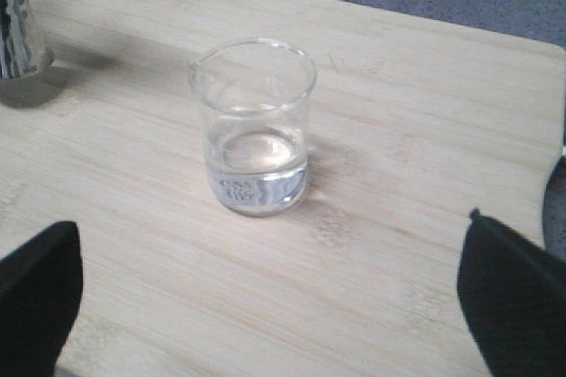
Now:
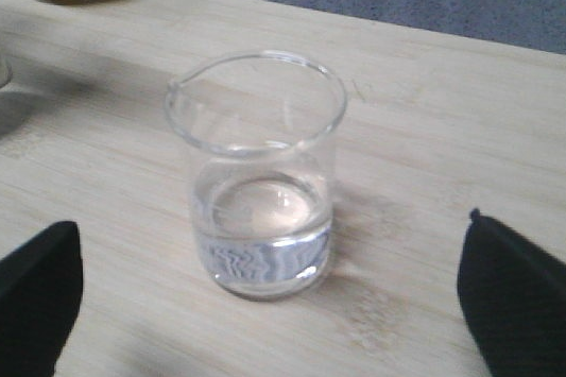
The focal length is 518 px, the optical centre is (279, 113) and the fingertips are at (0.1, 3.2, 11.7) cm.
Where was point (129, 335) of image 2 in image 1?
[163, 238]
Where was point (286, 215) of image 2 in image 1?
[273, 157]
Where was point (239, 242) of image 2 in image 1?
[241, 176]
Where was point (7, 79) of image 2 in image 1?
[51, 59]
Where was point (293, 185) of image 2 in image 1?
[279, 136]
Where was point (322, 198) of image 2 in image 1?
[299, 145]
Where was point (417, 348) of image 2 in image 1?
[363, 246]
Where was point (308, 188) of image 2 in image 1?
[290, 138]
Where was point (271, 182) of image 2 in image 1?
[263, 135]
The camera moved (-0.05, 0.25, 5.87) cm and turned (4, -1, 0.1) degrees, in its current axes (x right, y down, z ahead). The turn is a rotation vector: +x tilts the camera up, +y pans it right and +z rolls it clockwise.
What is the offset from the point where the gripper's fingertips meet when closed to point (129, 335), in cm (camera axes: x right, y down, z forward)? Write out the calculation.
Same point in image 1: (163, 238)
Lens distortion: small
Without the rotation = (163, 238) rotated by (-4, 1, -0.1) degrees = (171, 277)
Disparity in y = 277 − 335 = -58 px
Pixels from centre = 277 − 113 = 164 px
Depth = (focal length × move down − pixels from centre × move ahead) / disparity = (518 × 0.25 − 164 × 5.87) / (-58) = (129.5 − 962.68) / (-58) = -833.18 / (-58) = 14.4 cm
Right of the camera = (x − centre x) × depth / focal length = (129 − 279) × 14.4 / 518 = -4.2 cm
Down from the camera = (y − centre y) × depth / focal length = (335 − 113) × 14.4 / 518 = 6.2 cm
From the fingertips = (right, down, depth) − fingertips = (-4.2, 6.2, 14.4) − (0.1, 3.2, 11.7) = (-4.3, 3.0, 2.7) cm
Would the fingertips close on that exact spot? no
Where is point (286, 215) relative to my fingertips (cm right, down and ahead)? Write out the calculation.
Same point in image 1: (273, 157)
Lens distortion: small
Without the rotation = (273, 157) rotated by (-4, 1, -0.1) degrees = (282, 194)
Disparity in y = 194 − 215 = -21 px
Pixels from centre = 194 − 113 = 81 px
Depth = (focal length × move down − pixels from centre × move ahead) / disparity = (518 × 0.25 − 81 × 5.87) / (-21) = (129.5 − 475.47) / (-21) = -345.97 / (-21) = 16.5 cm
Right of the camera = (x − centre x) × depth / focal length = (286 − 279) × 16.5 / 518 = 0.2 cm
Down from the camera = (y − centre y) × depth / focal length = (215 − 113) × 16.5 / 518 = 3.2 cm
From the fingertips = (right, down, depth) − fingertips = (0.2, 3.2, 16.5) − (0.1, 3.2, 11.7) = (0.1, 0.0, 4.8) cm
Would the fingertips close on that exact spot? no
